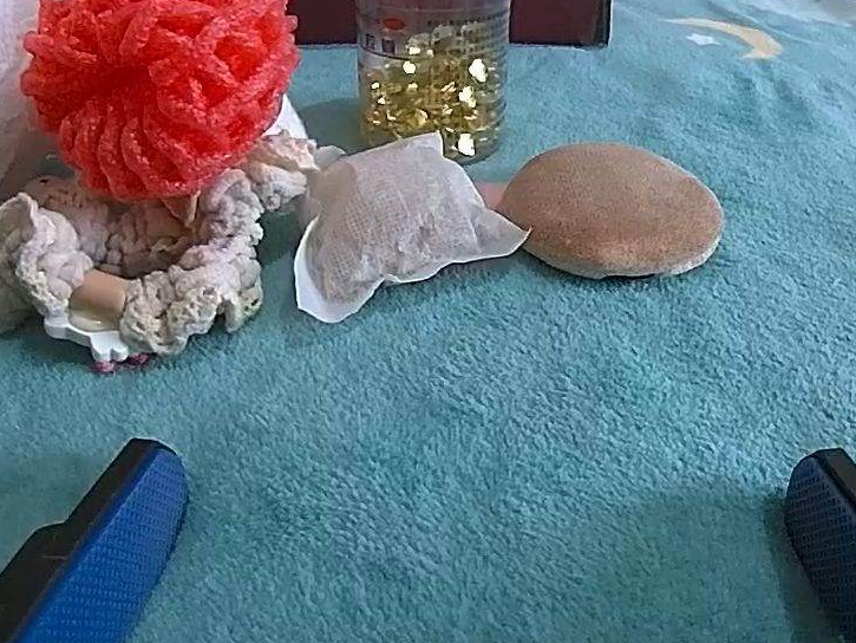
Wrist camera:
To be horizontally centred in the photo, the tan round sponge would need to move left.
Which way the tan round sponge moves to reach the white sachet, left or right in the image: left.
